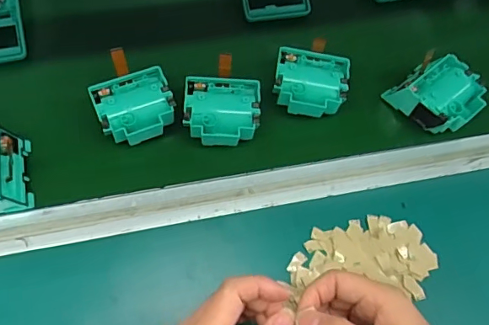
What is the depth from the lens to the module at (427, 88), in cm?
49.8
